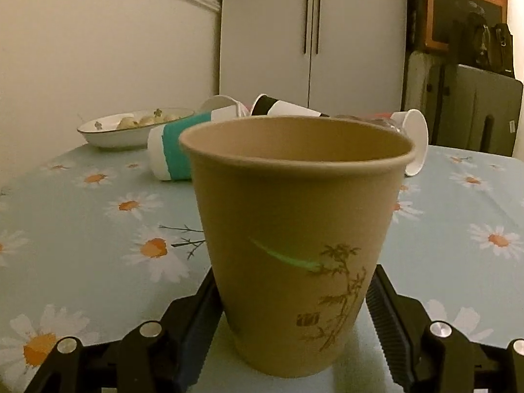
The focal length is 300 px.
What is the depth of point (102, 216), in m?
0.207
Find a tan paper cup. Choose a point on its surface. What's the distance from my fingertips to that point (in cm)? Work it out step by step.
Where the fingertips would meet: at (295, 281), depth ≈ 12.9 cm
Tan paper cup: at (297, 246), depth ≈ 6.8 cm
Ahead = object depth − fingertip depth = 6.8 − 12.9 = -6.1 cm
Right of the fingertips ≈ 0.0 cm
Down from the fingertips ≈ -2.6 cm
Total distance = √(ahead² + right² + down²) = √((-6.1)² + 0.0² + (-2.6)²) = 6.6 cm
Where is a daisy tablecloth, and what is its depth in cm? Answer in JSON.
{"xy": [492, 192], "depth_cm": 29.2}
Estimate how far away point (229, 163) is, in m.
0.061
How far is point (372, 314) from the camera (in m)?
0.104
